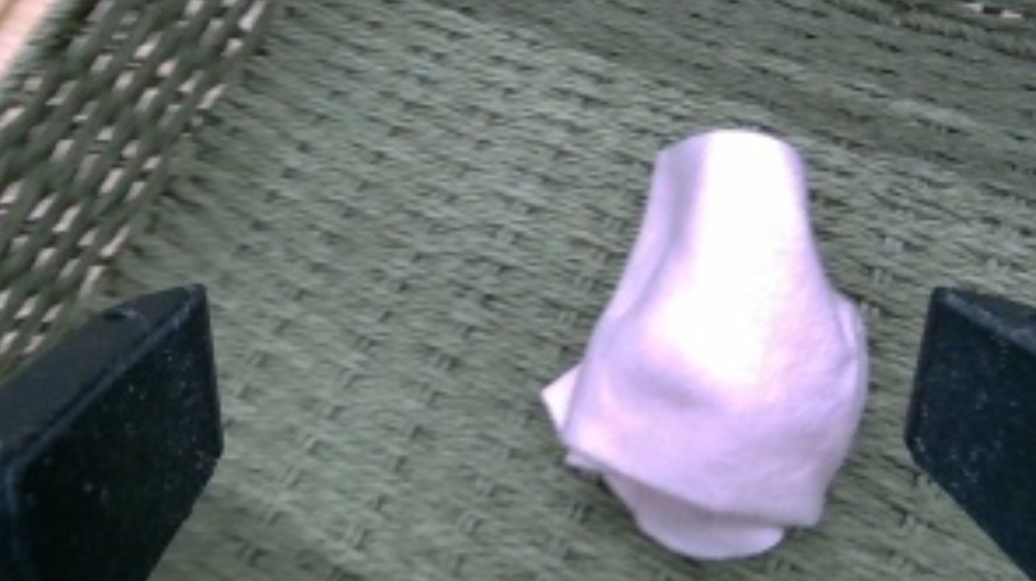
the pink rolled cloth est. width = 6.1 cm
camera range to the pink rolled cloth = 15.7 cm
